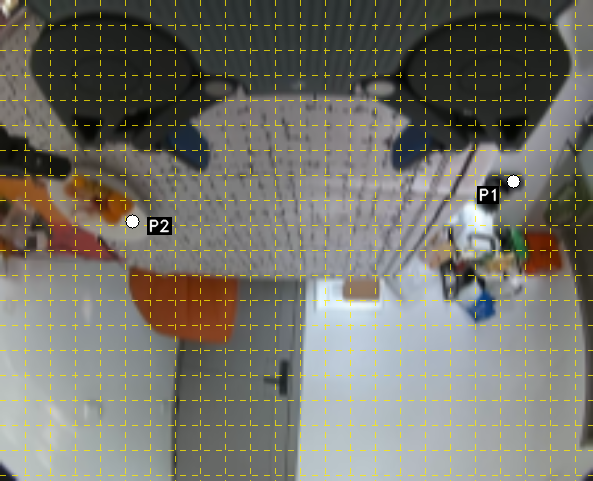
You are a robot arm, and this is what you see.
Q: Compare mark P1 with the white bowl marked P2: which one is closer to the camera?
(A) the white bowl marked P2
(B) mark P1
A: A
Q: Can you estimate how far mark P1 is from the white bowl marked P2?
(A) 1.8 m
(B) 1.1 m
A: A
